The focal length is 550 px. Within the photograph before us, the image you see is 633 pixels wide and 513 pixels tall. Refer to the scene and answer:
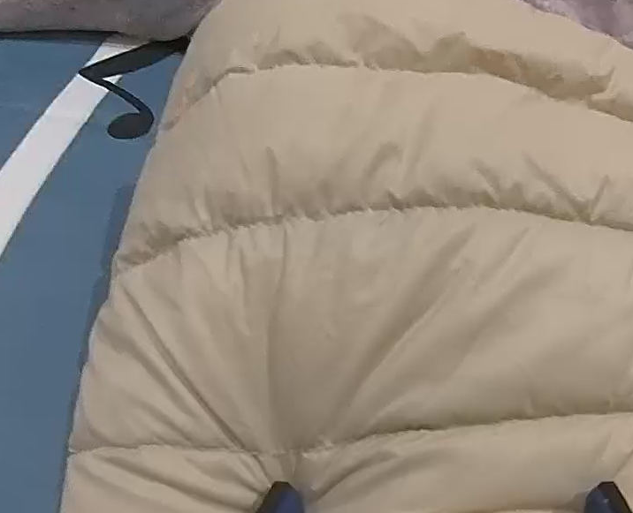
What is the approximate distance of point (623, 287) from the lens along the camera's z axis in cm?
11.3

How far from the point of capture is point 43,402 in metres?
0.182

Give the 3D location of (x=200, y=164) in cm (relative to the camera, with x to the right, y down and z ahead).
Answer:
(-3.0, -2.4, 13.6)

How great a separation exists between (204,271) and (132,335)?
0.078 ft

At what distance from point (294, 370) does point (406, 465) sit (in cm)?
3.1

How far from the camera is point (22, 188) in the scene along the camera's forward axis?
0.788 ft

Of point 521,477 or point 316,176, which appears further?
point 316,176

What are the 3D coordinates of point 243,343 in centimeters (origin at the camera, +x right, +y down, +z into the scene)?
(-1.6, 1.9, 11.9)

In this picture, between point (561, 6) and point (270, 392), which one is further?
point (561, 6)

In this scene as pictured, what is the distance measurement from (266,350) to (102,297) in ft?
0.419

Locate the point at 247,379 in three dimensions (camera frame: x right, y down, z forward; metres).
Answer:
(-0.016, 0.026, 0.117)

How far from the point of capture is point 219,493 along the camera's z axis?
110mm

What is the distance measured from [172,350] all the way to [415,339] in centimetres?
5.5

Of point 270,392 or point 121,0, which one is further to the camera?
point 121,0

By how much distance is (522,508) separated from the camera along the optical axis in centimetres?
10.1

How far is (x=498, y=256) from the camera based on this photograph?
0.116 metres

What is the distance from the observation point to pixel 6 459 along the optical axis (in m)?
0.165

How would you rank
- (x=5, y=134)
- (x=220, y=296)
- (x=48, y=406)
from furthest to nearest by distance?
(x=5, y=134)
(x=48, y=406)
(x=220, y=296)

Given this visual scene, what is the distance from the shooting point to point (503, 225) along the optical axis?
0.392 ft

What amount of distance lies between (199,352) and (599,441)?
0.093 metres

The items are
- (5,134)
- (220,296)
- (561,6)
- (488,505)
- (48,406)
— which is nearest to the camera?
(488,505)

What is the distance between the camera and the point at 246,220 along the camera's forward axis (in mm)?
129
